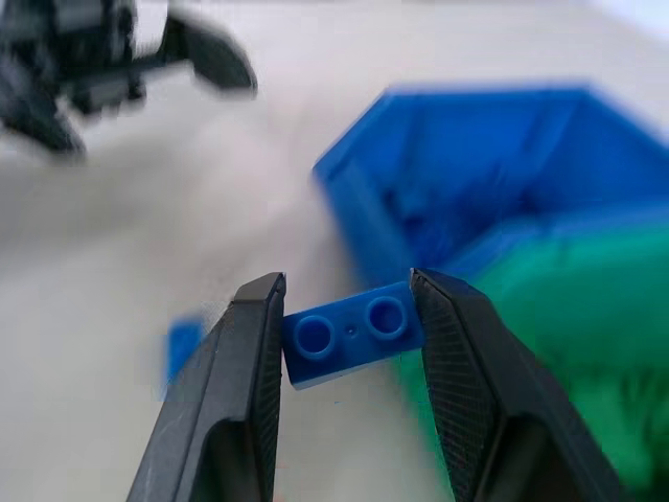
the spot at pixel [402, 151]/the small blue brick at [350, 328] farther from lens	spot at pixel [402, 151]
the spot at pixel [382, 122]/the spot at pixel [582, 390] farther from lens	spot at pixel [382, 122]
the spot at pixel [221, 348]/the spot at pixel [209, 310] farther from lens	spot at pixel [209, 310]
the spot at pixel [498, 156]/the spot at pixel [329, 339] farther from lens	spot at pixel [498, 156]
the small blue brick at [350, 328] distance from the spot at pixel [382, 122] (millimeters)	163
